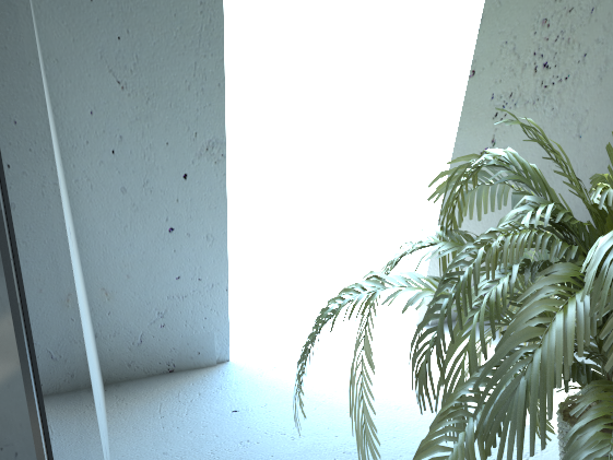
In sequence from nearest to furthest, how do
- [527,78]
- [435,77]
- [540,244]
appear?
[540,244], [527,78], [435,77]

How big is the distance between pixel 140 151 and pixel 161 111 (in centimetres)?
14

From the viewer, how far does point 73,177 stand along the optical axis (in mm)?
2499

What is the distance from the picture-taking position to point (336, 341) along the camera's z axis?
336 cm

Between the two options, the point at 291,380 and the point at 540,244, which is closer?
the point at 540,244

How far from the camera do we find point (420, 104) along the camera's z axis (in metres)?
3.00

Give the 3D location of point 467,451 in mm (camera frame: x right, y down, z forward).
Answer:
(258, 356, 1565)

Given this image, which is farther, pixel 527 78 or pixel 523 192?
pixel 527 78

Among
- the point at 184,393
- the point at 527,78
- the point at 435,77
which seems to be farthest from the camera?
the point at 184,393

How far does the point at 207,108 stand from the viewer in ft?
8.02

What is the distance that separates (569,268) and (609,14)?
114 cm

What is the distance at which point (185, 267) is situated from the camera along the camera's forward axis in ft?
9.42

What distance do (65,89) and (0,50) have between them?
1304 millimetres

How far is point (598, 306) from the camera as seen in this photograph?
1554mm

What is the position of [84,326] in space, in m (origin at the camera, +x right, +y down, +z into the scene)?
(-0.51, 0.22, 2.25)

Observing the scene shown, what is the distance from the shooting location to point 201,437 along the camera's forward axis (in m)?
2.70

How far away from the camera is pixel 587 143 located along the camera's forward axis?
2.92m

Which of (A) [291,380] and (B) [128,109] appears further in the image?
(A) [291,380]

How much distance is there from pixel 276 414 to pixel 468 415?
4.05 ft

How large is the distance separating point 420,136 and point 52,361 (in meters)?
2.11

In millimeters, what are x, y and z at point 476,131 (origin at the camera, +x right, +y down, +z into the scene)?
(487, -281, 2757)

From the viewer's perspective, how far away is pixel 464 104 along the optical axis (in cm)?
267

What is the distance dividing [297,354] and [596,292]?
189 centimetres
